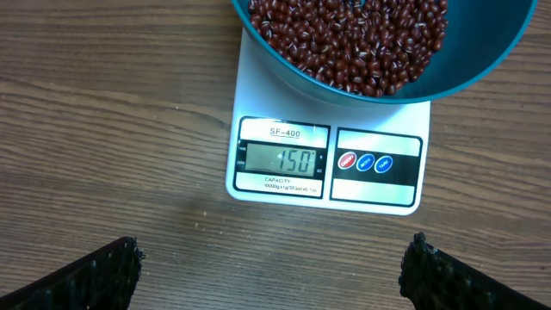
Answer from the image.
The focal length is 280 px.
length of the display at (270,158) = 51 mm
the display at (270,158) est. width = 20 mm
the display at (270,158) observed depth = 210 mm
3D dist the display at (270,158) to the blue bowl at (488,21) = 158 mm
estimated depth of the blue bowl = 161 mm
